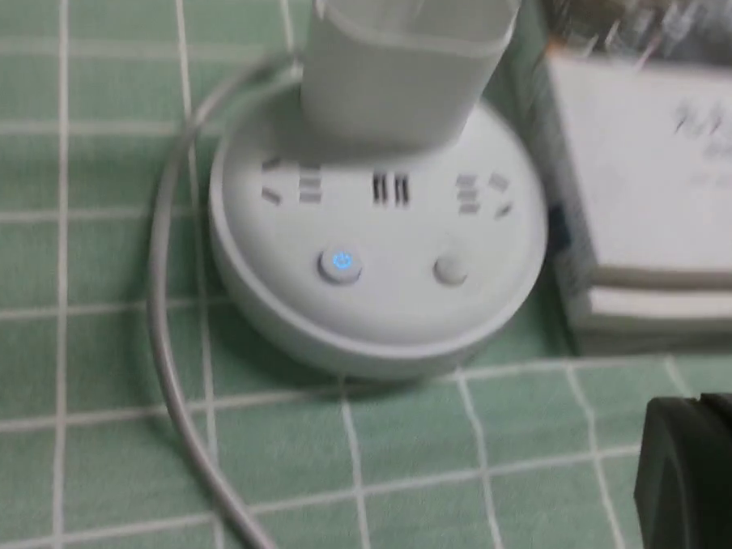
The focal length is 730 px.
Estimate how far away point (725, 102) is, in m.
0.355
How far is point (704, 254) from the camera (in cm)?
30.4
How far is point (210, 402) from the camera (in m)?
0.262
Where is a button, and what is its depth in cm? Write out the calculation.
Pixel: (340, 266)
Edge pixels: (318, 265), (362, 265)
Size in the image = 362 - 318 = 44 px
Actual size ≈ 1.6 cm
Depth = focal length × actual size / size in the image = 730 × 1.6 / 44 = 26.5 cm
